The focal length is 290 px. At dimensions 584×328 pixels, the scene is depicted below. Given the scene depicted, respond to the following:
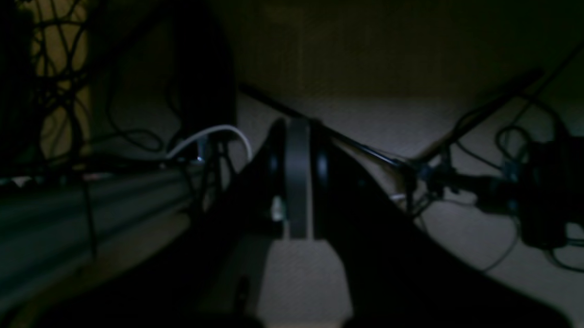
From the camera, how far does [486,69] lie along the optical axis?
314 mm

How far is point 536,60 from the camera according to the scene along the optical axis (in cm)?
31.5

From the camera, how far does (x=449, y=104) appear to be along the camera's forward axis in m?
0.32

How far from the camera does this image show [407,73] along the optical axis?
312 mm

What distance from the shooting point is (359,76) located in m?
0.31

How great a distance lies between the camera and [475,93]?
0.32 meters

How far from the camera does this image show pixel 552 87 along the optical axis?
31.9 cm

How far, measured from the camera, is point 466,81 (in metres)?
0.32
